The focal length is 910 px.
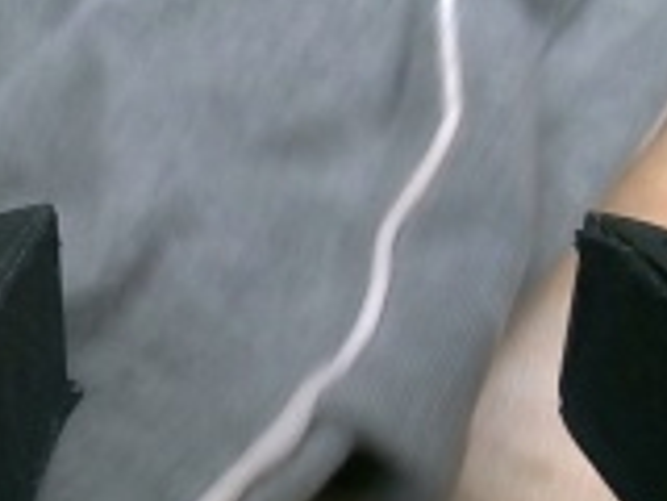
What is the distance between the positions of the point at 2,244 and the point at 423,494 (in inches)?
2.68

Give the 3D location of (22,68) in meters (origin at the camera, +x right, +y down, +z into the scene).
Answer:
(-0.057, -0.034, 0.162)

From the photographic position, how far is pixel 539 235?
145 millimetres

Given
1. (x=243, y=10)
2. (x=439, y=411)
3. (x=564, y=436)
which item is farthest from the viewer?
(x=243, y=10)

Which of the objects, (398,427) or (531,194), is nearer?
(398,427)

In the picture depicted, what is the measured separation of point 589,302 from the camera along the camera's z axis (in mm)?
99

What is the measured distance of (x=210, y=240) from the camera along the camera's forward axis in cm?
14.3

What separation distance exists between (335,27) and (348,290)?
0.194 feet

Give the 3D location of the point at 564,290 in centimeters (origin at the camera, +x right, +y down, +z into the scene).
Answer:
(3.5, 0.6, 14.2)

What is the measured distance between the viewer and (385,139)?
0.505 ft

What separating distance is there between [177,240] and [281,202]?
0.059 ft

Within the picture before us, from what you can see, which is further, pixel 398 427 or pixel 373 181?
pixel 373 181

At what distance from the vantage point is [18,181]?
0.15 metres

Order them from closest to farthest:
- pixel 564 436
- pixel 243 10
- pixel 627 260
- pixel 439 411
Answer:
pixel 627 260 < pixel 439 411 < pixel 564 436 < pixel 243 10

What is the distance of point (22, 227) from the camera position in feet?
0.30

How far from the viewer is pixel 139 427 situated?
119 mm

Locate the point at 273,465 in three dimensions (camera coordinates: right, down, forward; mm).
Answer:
(-7, 26, 108)

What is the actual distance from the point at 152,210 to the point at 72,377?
0.03 m

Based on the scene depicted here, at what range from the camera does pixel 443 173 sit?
5.51 inches

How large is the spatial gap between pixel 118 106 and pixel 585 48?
0.08m

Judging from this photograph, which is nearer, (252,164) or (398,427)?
(398,427)

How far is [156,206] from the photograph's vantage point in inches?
5.78

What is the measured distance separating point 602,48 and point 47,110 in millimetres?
100
